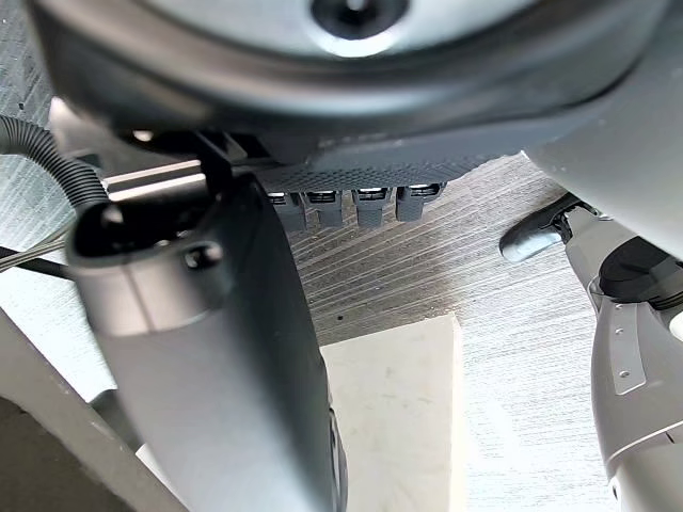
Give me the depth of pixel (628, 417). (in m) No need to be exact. 0.26 meters.
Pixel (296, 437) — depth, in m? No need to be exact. 0.06 meters.
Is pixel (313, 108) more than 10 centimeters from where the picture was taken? No.
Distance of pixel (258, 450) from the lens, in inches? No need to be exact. 2 inches.
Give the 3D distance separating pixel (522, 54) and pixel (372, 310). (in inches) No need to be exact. 35 inches.
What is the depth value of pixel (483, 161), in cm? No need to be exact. 7 centimeters.
